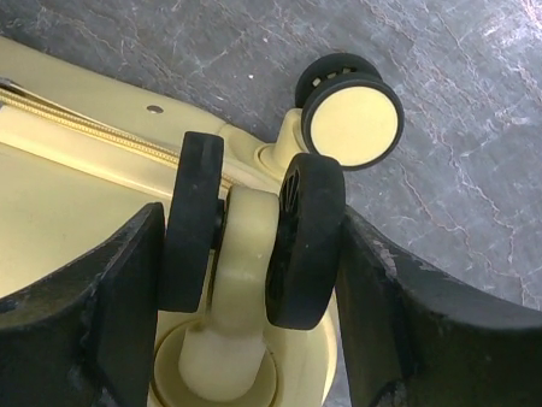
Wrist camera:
Measured from the fingertips, the small wheel at x=302, y=269 is 3 cm away.
